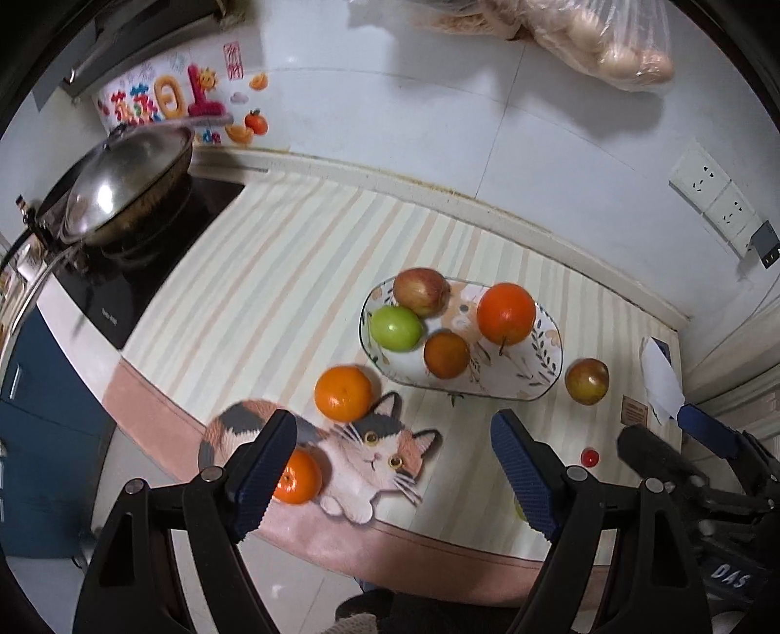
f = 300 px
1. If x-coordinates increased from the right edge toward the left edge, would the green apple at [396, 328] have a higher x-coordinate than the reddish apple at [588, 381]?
yes
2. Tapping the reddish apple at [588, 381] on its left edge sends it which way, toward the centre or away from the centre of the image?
away from the centre
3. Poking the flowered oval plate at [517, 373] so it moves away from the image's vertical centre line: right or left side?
left
